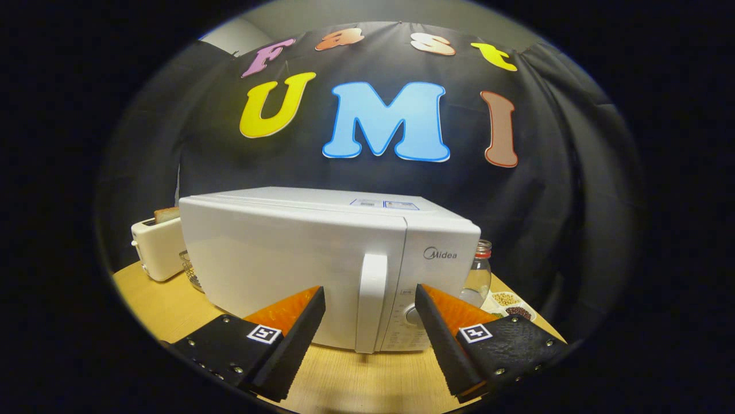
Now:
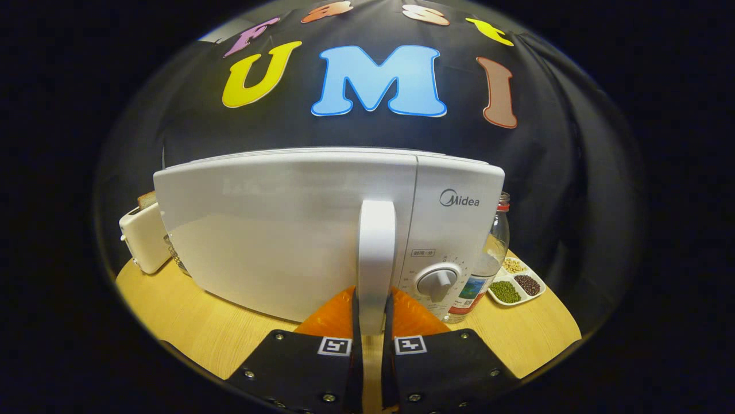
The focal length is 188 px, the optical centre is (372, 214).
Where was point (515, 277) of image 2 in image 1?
[507, 309]
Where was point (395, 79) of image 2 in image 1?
[402, 122]
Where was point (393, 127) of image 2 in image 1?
[398, 170]
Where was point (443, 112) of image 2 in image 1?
[446, 157]
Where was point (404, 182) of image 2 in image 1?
[396, 241]
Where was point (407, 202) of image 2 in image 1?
[397, 256]
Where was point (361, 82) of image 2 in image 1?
[370, 124]
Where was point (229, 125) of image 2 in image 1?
[246, 152]
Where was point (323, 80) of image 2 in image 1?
[335, 119]
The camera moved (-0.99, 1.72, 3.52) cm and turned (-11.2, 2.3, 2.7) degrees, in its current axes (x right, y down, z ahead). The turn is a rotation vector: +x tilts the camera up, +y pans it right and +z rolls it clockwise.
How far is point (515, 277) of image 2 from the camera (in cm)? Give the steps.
In image 1: (507, 309)
Lens distortion: too large to triangulate
Estimated depth ~ 28.8 cm
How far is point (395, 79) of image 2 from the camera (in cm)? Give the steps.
In image 1: (402, 122)
Lens distortion: too large to triangulate
Estimated depth ~ 35.3 cm
